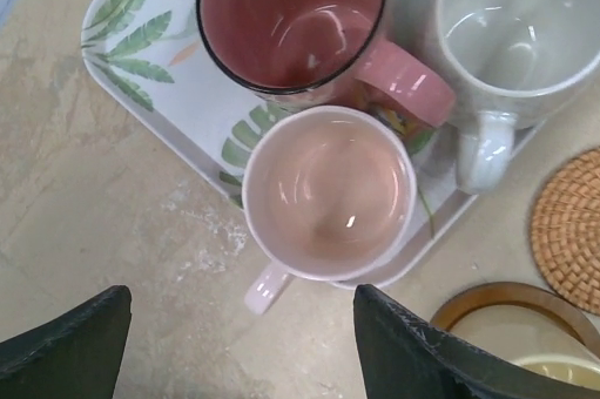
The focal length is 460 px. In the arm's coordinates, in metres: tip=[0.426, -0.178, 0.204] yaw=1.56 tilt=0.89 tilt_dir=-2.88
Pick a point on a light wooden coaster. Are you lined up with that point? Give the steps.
Light wooden coaster: at (582, 227)
Where the gripper would land if lowered vertically: (304, 268)
Offset right in the image ≈ 0.154 m
Offset up in the image ≈ 0.022 m
Image right, in the arm's axes = (cos(yaw), sin(yaw)) = (cos(1.56), sin(1.56)) = (0.011, 1.000)
Image up, in the arm's axes = (-sin(yaw), cos(yaw)) = (-1.000, 0.011)
Move = offset right × image right + offset up × image up = 0.154 × (0.011, 1.000) + 0.022 × (-1.000, 0.011) = (-0.020, 0.154) m
Target = tip + move = (0.426, -0.178) + (-0.020, 0.154) = (0.406, -0.024) m
Distance to move = √((-0.020)² + 0.154²) = 0.155 m
Lined up (within 0.02 m)? 0.155 ≥ 0.02, so no
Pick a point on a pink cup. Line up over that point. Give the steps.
Pink cup: at (292, 4)
Where the gripper would land if lowered vertically: (304, 268)
Offset right in the image ≈ -0.016 m
Offset up in the image ≈ 0.157 m
Image right, in the arm's axes = (cos(yaw), sin(yaw)) = (cos(1.56), sin(1.56)) = (0.011, 1.000)
Image up, in the arm's axes = (-sin(yaw), cos(yaw)) = (-1.000, 0.011)
Move = offset right × image right + offset up × image up = -0.016 × (0.011, 1.000) + 0.157 × (-1.000, 0.011) = (-0.157, -0.014) m
Target = tip + move = (0.426, -0.178) + (-0.157, -0.014) = (0.269, -0.192) m
Distance to move = √((-0.157)² + (-0.014)²) = 0.158 m
Lined up before moving (within 0.02 m)? 0.158 ≥ 0.02, so no
